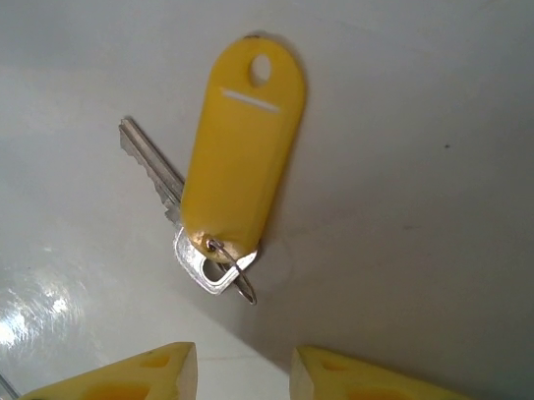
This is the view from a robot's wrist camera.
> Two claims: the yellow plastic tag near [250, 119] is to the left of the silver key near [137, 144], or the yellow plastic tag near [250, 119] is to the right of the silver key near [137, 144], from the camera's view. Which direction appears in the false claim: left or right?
left
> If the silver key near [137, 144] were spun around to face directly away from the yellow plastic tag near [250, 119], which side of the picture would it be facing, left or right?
left
